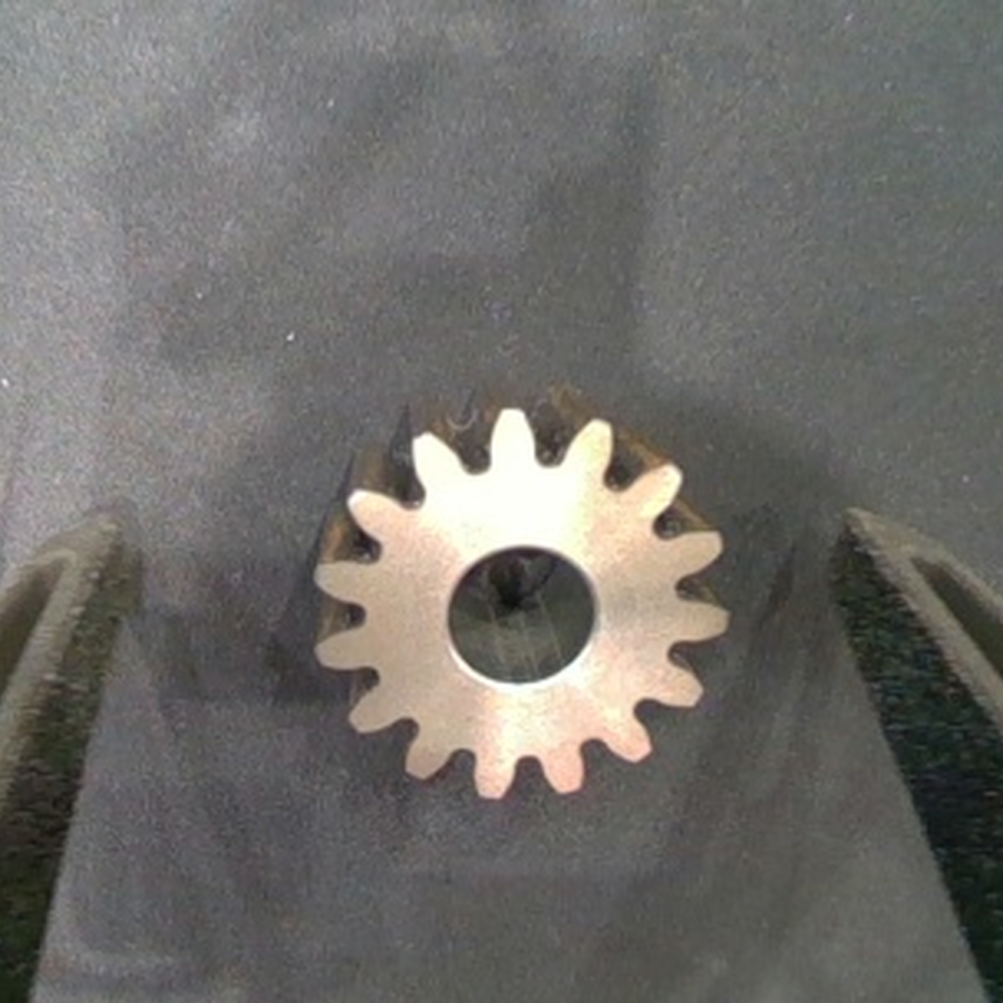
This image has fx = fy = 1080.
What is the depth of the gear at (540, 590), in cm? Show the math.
Actual span: about 3.8 cm
Edges: (360, 677), (693, 517)
Span in the image = sqrt((693 - 360)^2 + (677 - 517)^2) = 369 px
Distance = focal length * actual span / span in the image = 1080 * 3.8 / 369 = 11.1 cm
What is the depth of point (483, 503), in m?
0.103
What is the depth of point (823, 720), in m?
0.141
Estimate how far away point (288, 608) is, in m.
0.135
